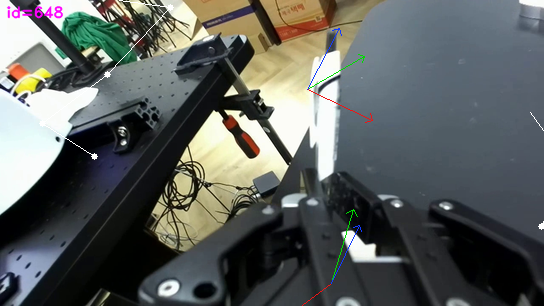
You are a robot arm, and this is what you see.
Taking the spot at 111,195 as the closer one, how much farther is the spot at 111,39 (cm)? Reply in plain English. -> The spot at 111,39 is 205.7 cm farther back.
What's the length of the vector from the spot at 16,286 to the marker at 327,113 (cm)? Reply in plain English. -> About 32.1 cm.
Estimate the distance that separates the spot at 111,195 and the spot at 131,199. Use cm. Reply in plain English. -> ~2.1 cm
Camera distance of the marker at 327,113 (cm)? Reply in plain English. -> 15.2 cm from the camera.
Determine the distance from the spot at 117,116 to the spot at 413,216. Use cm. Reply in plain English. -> They're about 34.9 cm apart.
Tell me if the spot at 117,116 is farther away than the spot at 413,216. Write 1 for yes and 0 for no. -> 1
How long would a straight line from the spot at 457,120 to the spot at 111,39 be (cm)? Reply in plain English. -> Approximately 260.8 cm.
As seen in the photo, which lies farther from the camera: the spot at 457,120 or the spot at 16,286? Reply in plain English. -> The spot at 457,120, it's more distant.
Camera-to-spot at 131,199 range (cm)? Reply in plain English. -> It's roughly 33.0 cm from the lens.
